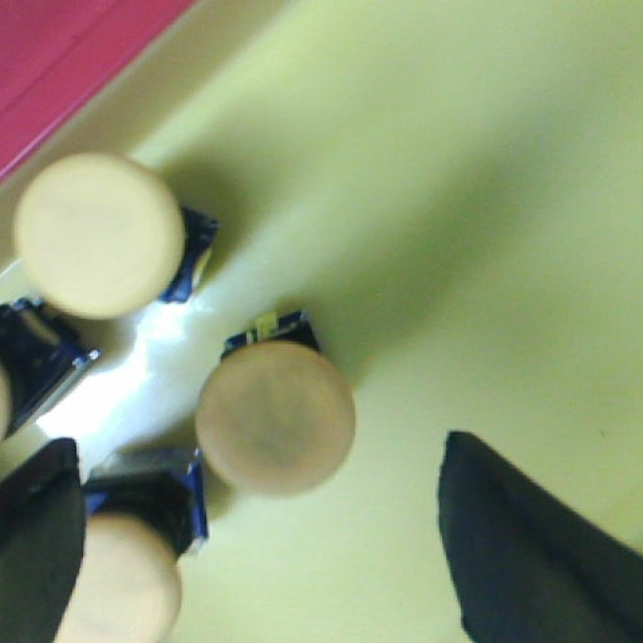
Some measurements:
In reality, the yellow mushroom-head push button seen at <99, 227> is 0.039 m wide.
